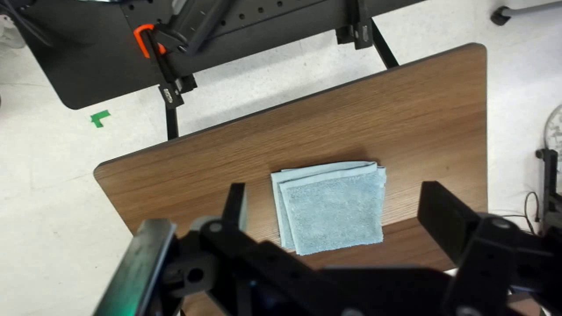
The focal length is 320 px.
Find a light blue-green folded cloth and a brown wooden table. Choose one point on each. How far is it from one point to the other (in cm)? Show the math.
Light blue-green folded cloth: at (336, 211), depth ≈ 56.4 cm
Brown wooden table: at (416, 105), depth ≈ 50.6 cm
Difference in the image plane ≈ 21.1 cm
Depth difference = 56.4 - 50.6 = 5.8 cm
Straight-line distance = √(difference in the image plane² + depth difference²) = √(21.1² + 5.8²) = 21.9 cm
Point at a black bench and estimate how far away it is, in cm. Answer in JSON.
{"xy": [100, 57], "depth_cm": 43.7}
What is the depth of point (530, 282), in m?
0.108
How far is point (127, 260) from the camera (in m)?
0.094
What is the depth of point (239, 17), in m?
0.430
